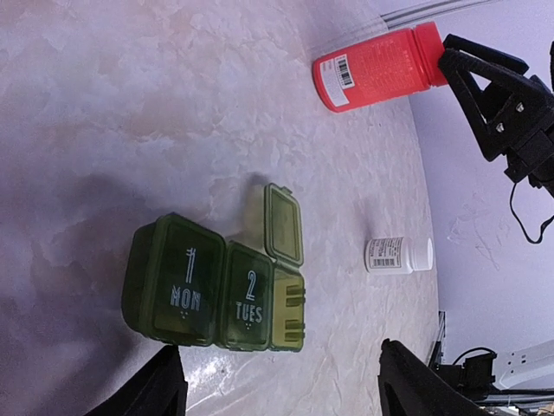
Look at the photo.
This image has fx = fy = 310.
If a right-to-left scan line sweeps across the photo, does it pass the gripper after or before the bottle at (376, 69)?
after

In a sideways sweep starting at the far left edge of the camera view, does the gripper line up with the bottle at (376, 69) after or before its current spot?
after

